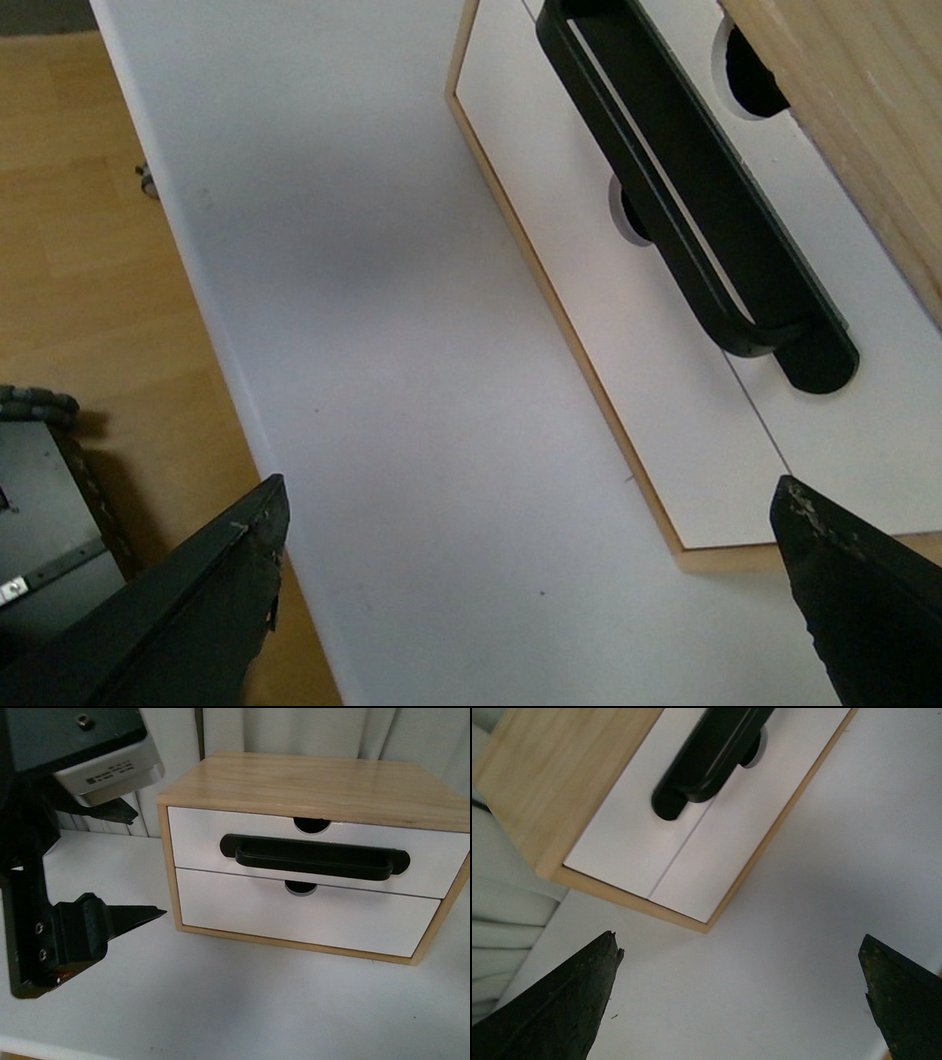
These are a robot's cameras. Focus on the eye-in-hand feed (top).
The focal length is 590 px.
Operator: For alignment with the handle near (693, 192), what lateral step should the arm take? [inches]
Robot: About 2.9 inches right, I think.
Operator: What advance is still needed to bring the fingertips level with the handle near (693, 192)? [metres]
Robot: Around 0.146 metres to go.
